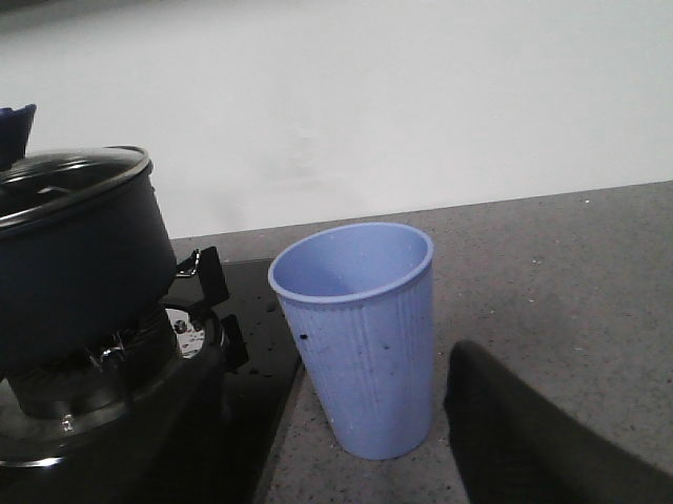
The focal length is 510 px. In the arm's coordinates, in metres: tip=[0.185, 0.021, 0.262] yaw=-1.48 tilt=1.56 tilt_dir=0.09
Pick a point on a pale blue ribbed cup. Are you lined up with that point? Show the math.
Pale blue ribbed cup: at (362, 337)
Going straight down, the gripper lands: below the image
Offset right in the image ≈ -0.002 m
Offset up in the image ≈ 0.099 m
Image right, in the arm's axes = (cos(yaw), sin(yaw)) = (cos(-1.48), sin(-1.48)) = (0.091, -0.996)
Image up, in the arm's axes = (-sin(yaw), cos(yaw)) = (0.996, 0.091)
Move = offset right · image right + offset up · image up = -0.002 · (0.091, -0.996) + 0.099 · (0.996, 0.091) = (0.098, 0.011) m
Goal = tip + move = (0.185, 0.021) + (0.098, 0.011) = (0.283, 0.032) m
Length of the move = √(0.098² + 0.011²) = 0.099 m
Lined up (within 0.02 m)? 0.099 ≥ 0.02, so no
